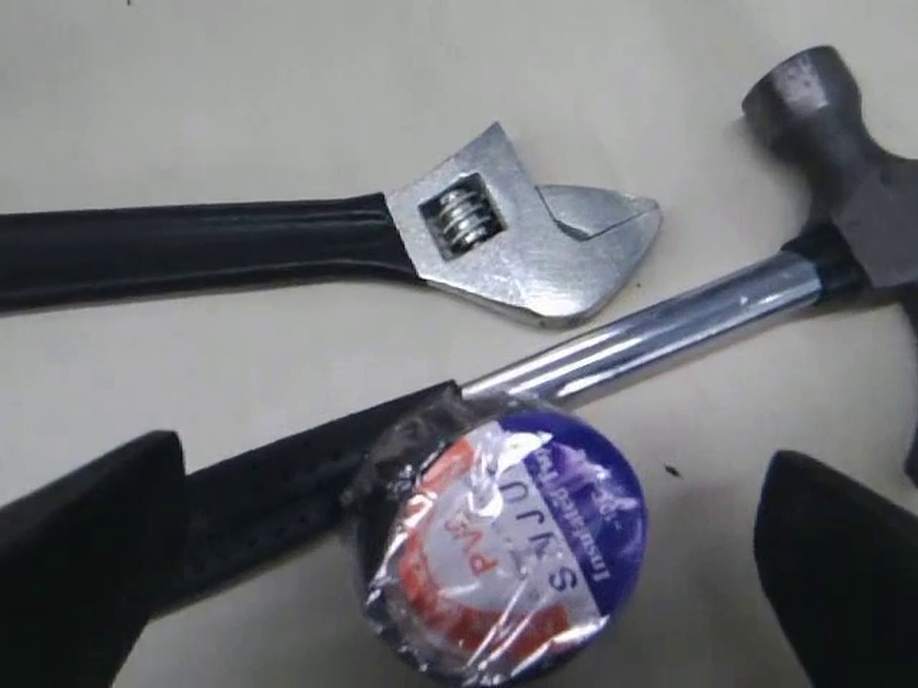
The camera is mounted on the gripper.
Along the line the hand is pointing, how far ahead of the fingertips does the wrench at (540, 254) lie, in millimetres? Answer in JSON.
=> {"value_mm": 62}
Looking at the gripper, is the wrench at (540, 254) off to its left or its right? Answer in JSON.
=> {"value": "right"}
